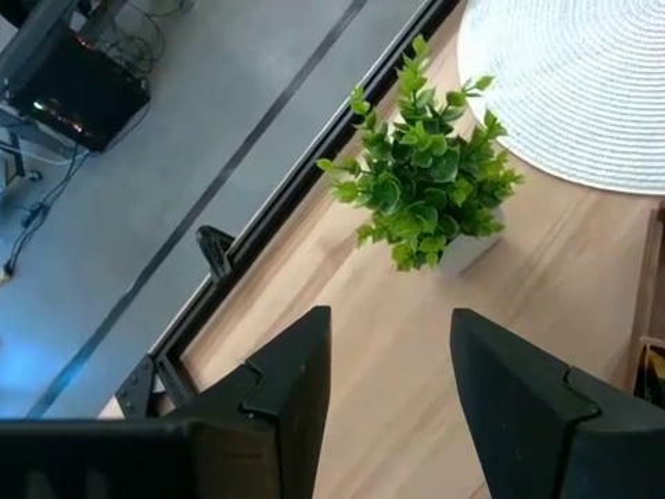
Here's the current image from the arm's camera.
The camera's distance to point (103, 340) comes out to 208cm.
The real-world distance between point (258, 111) and point (377, 330) is approximately 189cm.
The real-world distance between point (319, 100) and point (215, 173) is approximately 59cm.
The difference in camera distance, point (287, 22) minus point (319, 100), is 33cm.
As the crow flies, point (295, 300) to point (287, 22) is 215cm.
The z-distance from the camera to point (258, 111) is 210cm.
The depth of point (295, 300) is 45cm.
Along the camera's viewing axis, point (215, 173) is 210cm out.
